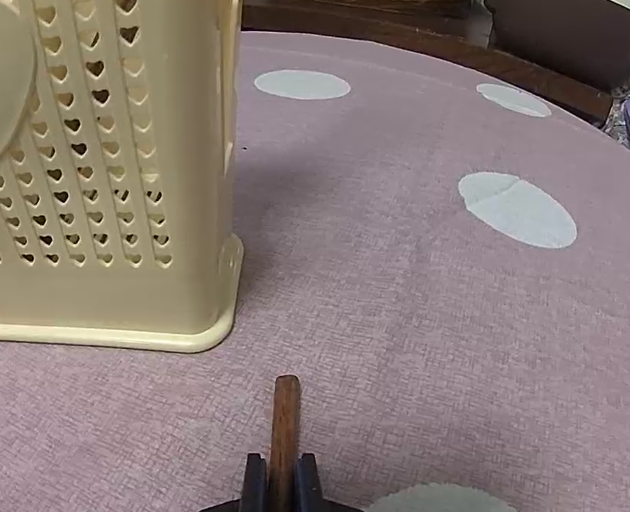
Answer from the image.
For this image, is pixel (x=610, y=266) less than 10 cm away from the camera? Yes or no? no
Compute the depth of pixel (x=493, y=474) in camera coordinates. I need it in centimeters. approx. 12.6 cm
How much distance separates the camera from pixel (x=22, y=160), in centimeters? approx. 10.5 cm
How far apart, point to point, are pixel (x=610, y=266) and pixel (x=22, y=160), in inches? approx. 10.0 in
